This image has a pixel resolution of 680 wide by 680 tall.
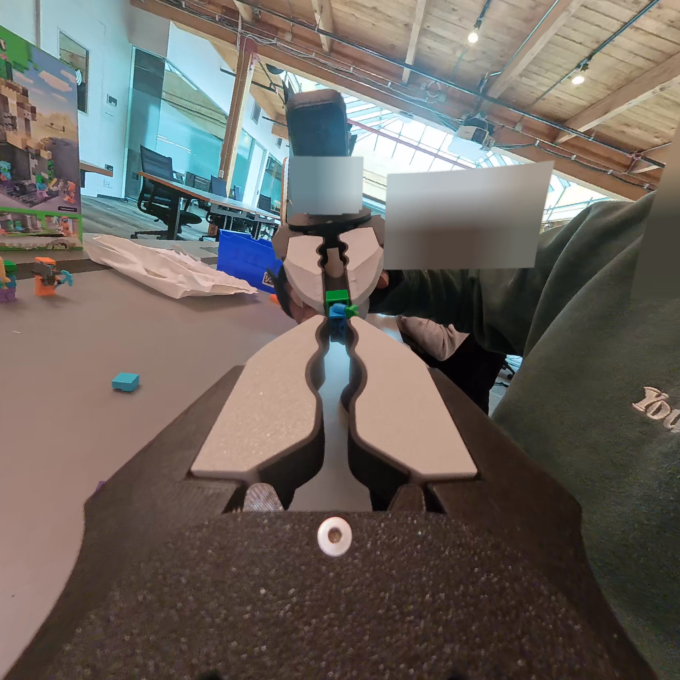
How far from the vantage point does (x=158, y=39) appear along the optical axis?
14.415ft

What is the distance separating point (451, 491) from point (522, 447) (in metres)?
0.22

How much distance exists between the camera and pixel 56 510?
15.3cm

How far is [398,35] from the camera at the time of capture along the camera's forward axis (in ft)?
11.67

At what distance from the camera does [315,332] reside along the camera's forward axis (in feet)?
0.37

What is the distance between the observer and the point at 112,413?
221 millimetres

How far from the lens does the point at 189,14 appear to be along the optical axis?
3.97 meters

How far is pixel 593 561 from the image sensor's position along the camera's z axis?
154 mm

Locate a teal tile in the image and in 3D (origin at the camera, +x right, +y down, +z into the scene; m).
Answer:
(125, 381), at (-0.183, 0.035, 0.243)

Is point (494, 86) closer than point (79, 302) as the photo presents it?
No

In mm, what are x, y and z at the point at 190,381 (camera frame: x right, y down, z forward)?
(-151, 42, 287)

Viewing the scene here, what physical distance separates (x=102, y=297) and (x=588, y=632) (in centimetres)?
50.4

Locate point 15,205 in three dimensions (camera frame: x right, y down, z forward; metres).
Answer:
(-0.460, -0.191, 0.405)

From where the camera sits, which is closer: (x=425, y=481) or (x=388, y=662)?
(x=388, y=662)

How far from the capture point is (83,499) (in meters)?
0.16

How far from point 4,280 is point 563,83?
524.1cm

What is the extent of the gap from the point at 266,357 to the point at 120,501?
5.2 cm
